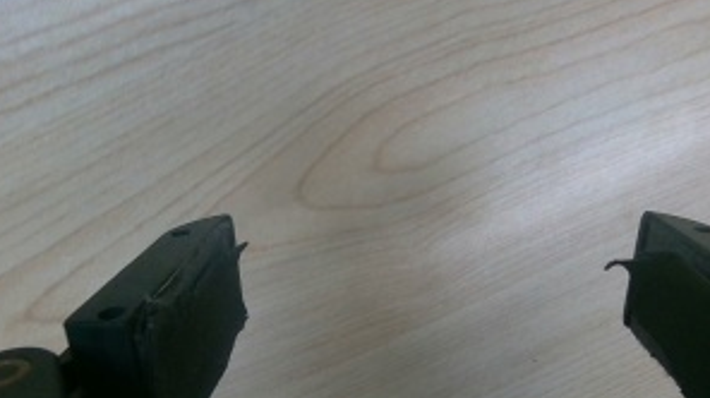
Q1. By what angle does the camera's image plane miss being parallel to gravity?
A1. 81°.

